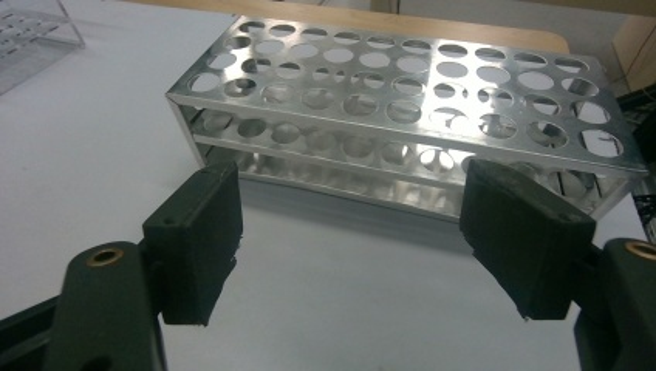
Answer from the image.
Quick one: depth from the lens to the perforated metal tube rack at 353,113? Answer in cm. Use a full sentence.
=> The perforated metal tube rack at 353,113 sits 17.7 cm from the camera.
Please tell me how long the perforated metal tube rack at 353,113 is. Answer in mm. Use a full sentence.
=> The span of the perforated metal tube rack at 353,113 along its longest direction is 241 mm.
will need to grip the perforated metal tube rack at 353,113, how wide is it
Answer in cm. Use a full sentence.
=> The estimated width of the perforated metal tube rack at 353,113 is 11.5 cm.
